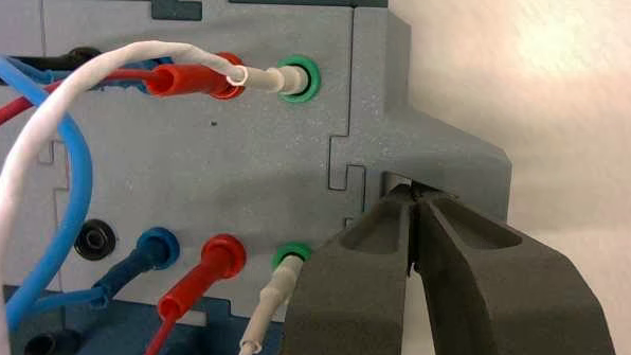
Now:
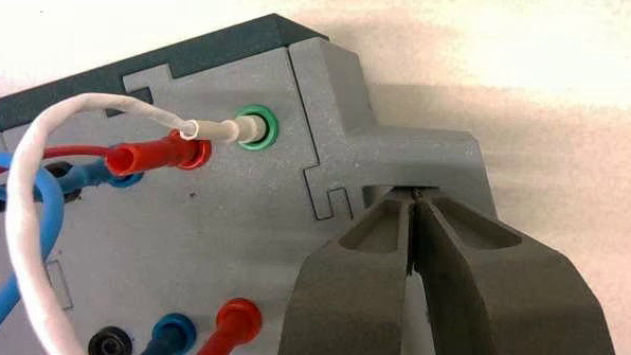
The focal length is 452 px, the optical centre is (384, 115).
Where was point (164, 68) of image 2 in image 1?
moved
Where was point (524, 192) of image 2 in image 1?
out of view
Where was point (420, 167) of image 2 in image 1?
moved
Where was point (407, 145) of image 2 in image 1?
moved
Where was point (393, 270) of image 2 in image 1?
on the gripper
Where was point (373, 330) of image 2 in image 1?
on the gripper
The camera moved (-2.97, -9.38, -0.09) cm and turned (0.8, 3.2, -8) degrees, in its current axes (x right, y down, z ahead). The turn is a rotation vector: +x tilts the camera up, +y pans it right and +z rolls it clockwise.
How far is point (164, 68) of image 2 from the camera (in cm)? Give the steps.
Same point in image 1: it moved, so can't triangulate
Depth by eye ≈ 13.9 cm
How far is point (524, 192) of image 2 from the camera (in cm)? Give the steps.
Same point in image 1: out of view, so can't triangulate
Depth by eye ≈ 20.4 cm
